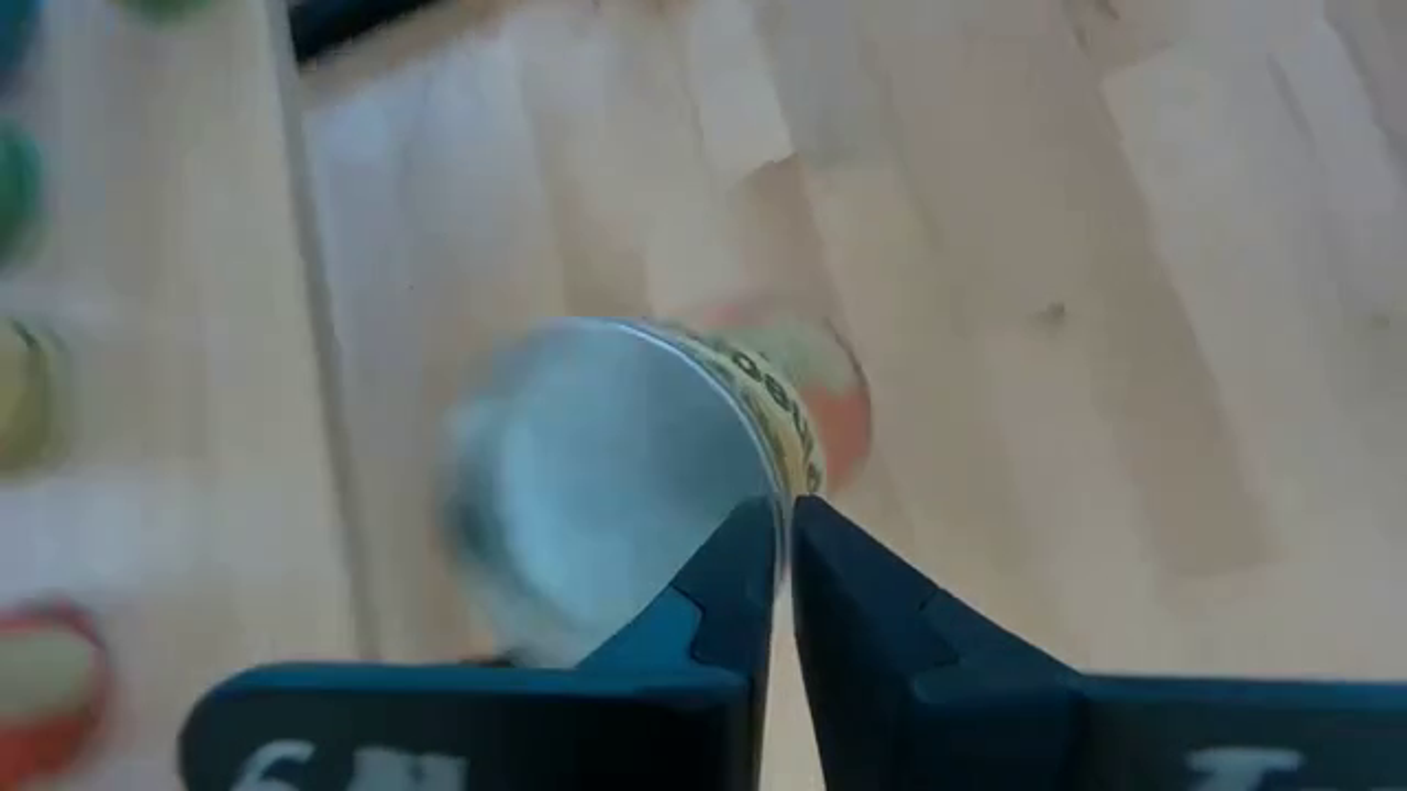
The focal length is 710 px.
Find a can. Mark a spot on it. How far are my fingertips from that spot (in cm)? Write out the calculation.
Where the fingertips would meet: pixel (775, 527), depth ~ 11.0 cm
Can: pixel (27, 343), depth ~ 27.6 cm
Forward = object depth - fingertip depth = 27.6 - 11.0 = 16.6 cm
Right of the fingertips ~ -27.8 cm
Down from the fingertips ~ -4.2 cm
Distance = sqrt(forward**2 + right**2 + down**2) = sqrt(16.6**2 + (-27.8)**2 + (-4.2)**2) = 32.7 cm
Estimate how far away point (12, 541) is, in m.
0.285
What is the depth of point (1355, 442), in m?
0.288
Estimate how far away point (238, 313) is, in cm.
26.6
